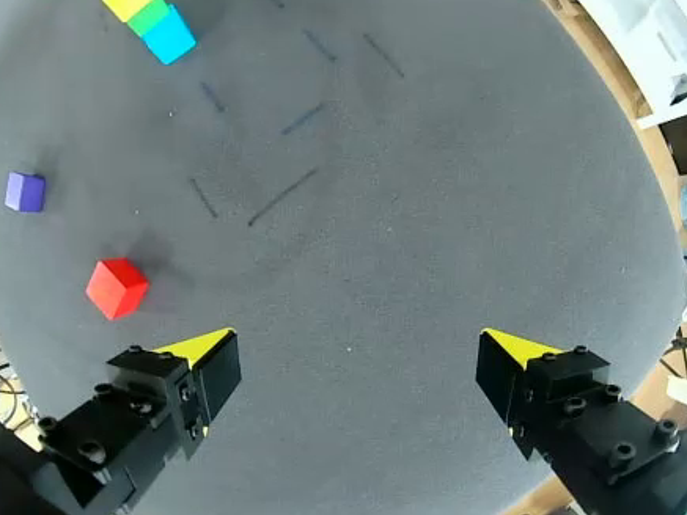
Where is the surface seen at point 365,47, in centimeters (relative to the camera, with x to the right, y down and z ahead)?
(1.3, -14.7, 20.0)

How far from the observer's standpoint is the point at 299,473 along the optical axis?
23.0cm

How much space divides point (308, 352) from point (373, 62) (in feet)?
0.67

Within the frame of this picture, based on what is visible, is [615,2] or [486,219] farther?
[615,2]

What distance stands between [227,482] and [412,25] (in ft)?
1.33

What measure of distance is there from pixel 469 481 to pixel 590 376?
0.832 feet

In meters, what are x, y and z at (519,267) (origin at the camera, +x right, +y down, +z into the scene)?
(0.126, 0.010, 0.217)

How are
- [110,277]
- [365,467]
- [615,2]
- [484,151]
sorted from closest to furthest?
[110,277], [484,151], [365,467], [615,2]

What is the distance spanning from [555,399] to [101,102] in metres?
0.33

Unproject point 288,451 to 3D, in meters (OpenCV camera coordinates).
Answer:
(-0.046, 0.154, 0.228)

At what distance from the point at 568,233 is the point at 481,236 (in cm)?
7.9

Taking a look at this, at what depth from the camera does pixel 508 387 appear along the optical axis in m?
0.08

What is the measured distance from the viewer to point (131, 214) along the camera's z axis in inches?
8.24

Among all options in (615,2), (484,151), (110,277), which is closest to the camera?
(110,277)

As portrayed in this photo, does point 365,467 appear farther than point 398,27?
Yes

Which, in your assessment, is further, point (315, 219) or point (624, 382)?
point (624, 382)

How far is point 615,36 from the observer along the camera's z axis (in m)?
0.72

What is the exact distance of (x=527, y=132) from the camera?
207 millimetres

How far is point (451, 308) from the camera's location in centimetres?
21.9

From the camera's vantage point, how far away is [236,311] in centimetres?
21.6

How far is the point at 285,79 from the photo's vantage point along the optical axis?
0.20 metres

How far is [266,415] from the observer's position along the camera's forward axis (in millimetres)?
224

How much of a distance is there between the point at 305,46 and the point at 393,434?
0.29m
